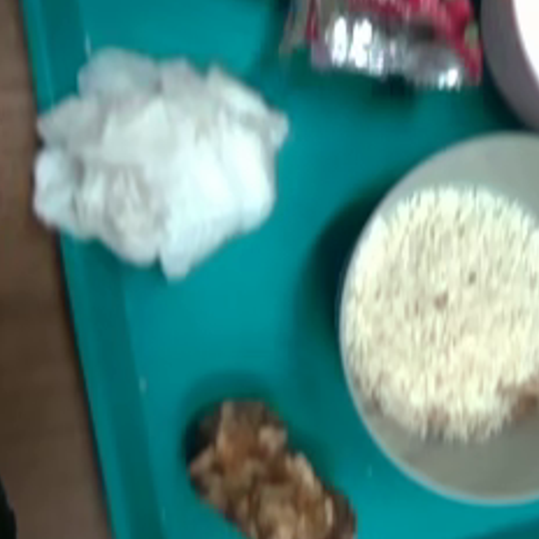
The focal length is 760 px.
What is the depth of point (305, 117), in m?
0.275
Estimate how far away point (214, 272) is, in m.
0.265
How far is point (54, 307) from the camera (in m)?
0.251
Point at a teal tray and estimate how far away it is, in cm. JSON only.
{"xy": [210, 338], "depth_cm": 26.5}
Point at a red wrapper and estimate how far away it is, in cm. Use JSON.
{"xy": [384, 12], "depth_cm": 23.4}
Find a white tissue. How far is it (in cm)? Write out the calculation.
Location: (163, 140)
Edges: (51, 109), (271, 210)
Apparent size = sqrt((271 - 51)**2 + (210 - 109)**2) = 242 px
Actual size ~ 7.3 cm
Distance = focal length * actual size / apparent size = 760 * 7.3 / 242 = 22.9 cm
